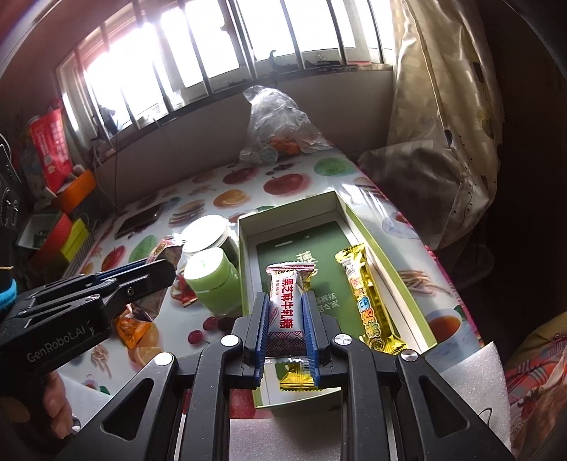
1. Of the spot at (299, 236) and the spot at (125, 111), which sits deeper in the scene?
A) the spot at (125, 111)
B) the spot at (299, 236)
A
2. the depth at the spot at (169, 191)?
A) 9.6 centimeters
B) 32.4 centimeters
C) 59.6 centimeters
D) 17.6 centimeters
C
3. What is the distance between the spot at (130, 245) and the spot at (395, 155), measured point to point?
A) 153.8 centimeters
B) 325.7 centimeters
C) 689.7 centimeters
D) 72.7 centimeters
D
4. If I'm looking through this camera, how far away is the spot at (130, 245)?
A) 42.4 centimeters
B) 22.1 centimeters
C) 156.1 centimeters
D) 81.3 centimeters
A
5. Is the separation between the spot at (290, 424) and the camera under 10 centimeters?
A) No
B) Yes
A
